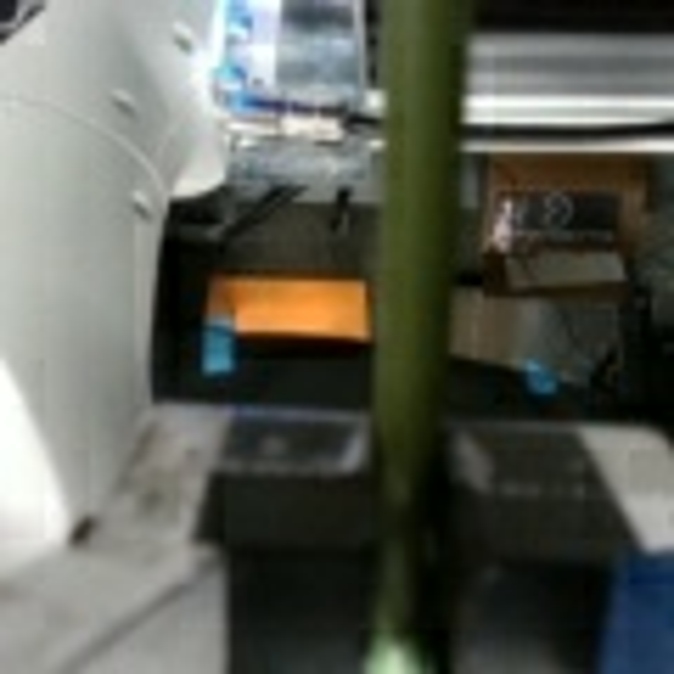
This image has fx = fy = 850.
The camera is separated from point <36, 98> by 12.0 inches.
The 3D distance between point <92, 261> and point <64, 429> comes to 2.5 inches.
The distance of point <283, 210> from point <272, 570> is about 79.3 inches.
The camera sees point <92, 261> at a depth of 11.8 inches.
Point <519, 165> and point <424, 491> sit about 58.2 inches from each other.
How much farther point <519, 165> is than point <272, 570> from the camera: 56.1 inches.
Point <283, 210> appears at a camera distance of 79.9 inches.
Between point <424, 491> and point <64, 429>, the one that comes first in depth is point <424, 491>.
